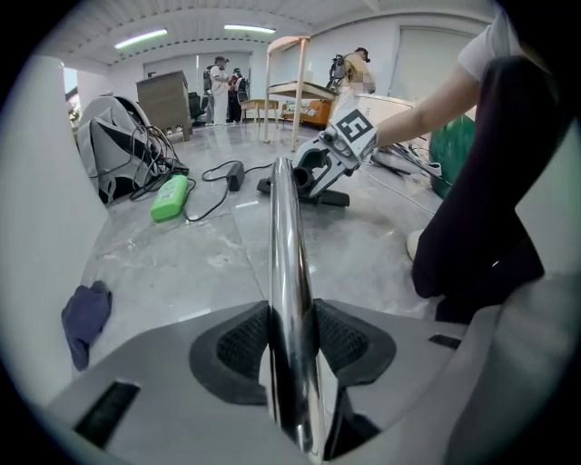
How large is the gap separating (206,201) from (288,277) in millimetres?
367

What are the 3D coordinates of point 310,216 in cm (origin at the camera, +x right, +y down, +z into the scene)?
(4.9, -4.6, 33.7)

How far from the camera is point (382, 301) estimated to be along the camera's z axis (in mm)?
199

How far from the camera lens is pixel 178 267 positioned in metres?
0.207

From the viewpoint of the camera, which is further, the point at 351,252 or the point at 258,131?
the point at 258,131

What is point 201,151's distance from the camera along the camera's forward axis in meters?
0.758

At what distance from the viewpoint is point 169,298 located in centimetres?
16.8

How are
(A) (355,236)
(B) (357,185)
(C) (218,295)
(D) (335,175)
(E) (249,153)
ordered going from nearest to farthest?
(C) (218,295), (D) (335,175), (A) (355,236), (B) (357,185), (E) (249,153)

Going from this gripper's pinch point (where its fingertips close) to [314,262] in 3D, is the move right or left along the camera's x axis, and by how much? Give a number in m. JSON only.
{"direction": "right", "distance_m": 0.036}

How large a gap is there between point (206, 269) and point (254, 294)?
0.098 m

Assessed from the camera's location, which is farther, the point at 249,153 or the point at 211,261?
the point at 249,153

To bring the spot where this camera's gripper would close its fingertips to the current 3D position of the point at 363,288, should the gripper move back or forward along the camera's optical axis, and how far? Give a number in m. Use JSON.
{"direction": "forward", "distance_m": 0.107}

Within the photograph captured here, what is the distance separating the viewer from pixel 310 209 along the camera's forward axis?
359mm

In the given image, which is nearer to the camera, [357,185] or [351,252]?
[351,252]

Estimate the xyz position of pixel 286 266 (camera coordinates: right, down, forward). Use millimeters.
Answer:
(-3, 23, 100)

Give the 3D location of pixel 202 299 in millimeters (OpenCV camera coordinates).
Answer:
(-134, 98, 179)

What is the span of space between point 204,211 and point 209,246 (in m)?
0.126

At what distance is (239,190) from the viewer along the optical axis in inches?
15.68

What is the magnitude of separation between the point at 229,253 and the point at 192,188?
0.315 metres

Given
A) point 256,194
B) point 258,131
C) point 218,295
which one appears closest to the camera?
point 218,295

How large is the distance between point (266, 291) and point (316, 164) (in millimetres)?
308

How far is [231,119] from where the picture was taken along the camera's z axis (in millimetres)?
3359

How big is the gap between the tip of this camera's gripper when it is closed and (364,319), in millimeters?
58

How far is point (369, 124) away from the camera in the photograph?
0.182m

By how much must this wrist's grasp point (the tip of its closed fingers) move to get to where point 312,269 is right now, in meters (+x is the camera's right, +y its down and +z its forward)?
(0.031, 0.007, 0.127)

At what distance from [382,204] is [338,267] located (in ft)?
1.167

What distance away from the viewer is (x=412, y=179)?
2.880 ft
